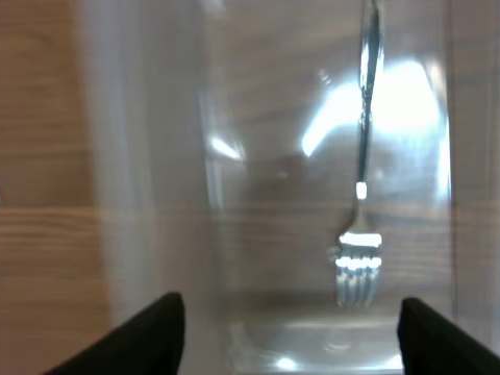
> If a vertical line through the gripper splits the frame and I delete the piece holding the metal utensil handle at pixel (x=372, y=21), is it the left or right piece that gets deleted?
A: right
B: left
A: right
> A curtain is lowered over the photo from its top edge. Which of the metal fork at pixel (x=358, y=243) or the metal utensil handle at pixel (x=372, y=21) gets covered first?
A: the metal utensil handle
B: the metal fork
A: the metal utensil handle
